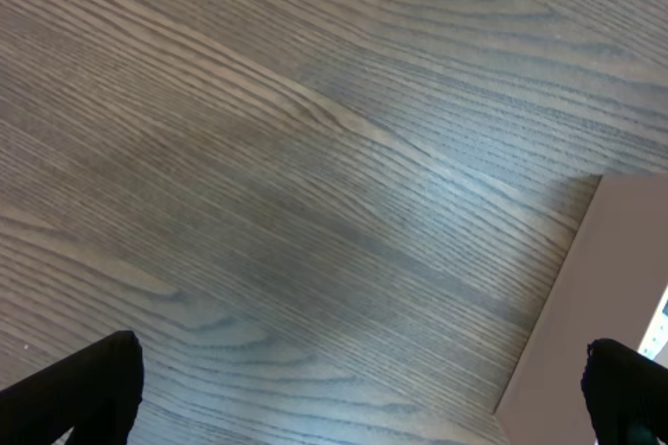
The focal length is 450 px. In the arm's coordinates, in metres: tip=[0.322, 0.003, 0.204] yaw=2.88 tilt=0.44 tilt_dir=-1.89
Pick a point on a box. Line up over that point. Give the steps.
Box: pixel (649, 212)
Spot straight below the gripper: (356, 240)
Offset right in the image ≈ 0.160 m
Offset up in the image ≈ 0.023 m
Image right, in the arm's axes = (cos(yaw), sin(yaw)) = (cos(2.88), sin(2.88)) = (-0.966, 0.259)
Image up, in the arm's axes = (-sin(yaw), cos(yaw)) = (-0.259, -0.966)
Move = offset right * image right + offset up * image up = 0.160 * (-0.966, 0.259) + 0.023 * (-0.259, -0.966) = (-0.161, 0.019) m
Goal = tip + move = (0.322, 0.003) + (-0.161, 0.019) = (0.161, 0.022) m
Length of the move = sqrt((-0.161)^2 + 0.019^2) = 0.162 m
Already lined up (within 0.02 m)? 0.162 >= 0.02, so no
